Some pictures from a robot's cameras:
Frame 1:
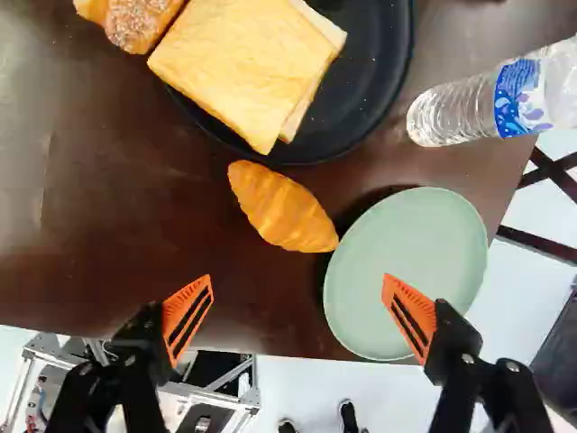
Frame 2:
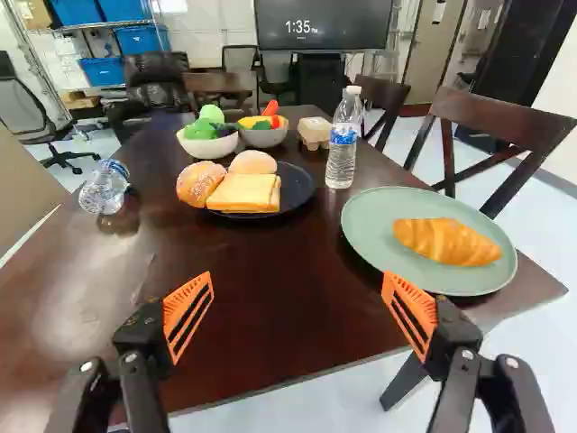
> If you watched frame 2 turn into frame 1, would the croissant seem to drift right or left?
left
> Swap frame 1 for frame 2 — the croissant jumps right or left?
right
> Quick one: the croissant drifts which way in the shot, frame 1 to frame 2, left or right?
right
